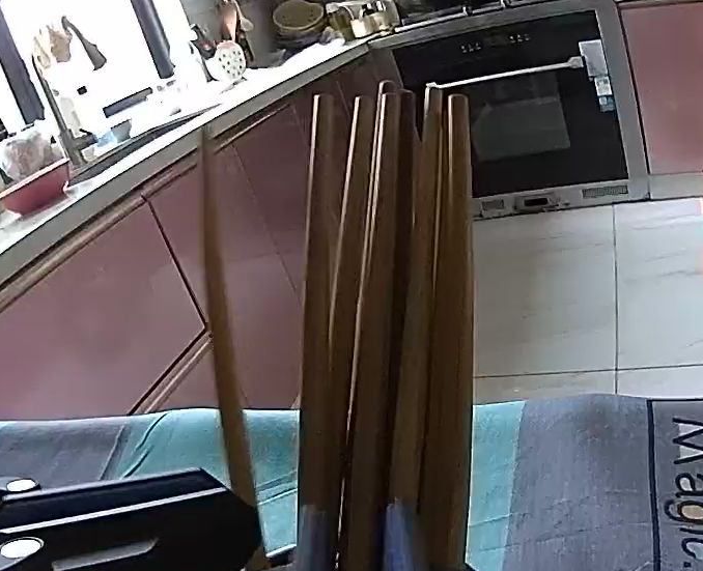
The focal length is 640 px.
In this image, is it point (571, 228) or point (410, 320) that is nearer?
point (410, 320)

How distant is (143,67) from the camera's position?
223.6 cm

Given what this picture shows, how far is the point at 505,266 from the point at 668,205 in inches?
27.11

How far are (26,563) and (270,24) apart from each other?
111.37 inches

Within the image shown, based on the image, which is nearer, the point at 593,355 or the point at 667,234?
the point at 593,355

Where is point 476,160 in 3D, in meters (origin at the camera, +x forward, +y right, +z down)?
(2.388, 0.475, -0.487)

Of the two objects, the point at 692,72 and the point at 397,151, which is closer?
the point at 397,151

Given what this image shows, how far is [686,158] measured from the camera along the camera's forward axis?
6.811ft

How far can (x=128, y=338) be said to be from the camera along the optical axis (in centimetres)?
107.6

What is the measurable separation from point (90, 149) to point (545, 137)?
61.58 inches

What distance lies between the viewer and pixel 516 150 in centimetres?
231.8

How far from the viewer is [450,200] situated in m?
0.143

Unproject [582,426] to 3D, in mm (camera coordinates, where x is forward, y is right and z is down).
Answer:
(280, 109, 64)

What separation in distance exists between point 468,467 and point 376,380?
2.8cm

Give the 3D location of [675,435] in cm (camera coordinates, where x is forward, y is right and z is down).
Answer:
(25.6, 14.7, 6.4)

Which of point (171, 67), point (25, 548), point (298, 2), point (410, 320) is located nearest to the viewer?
point (25, 548)

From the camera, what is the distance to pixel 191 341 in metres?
1.233

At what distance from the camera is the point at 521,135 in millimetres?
2279

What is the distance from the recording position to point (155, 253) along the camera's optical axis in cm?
117.2

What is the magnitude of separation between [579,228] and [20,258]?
1.855 meters

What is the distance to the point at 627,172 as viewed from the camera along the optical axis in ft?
7.184

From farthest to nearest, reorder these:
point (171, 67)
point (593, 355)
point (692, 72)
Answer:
point (171, 67) > point (692, 72) > point (593, 355)

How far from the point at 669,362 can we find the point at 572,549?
1.357m
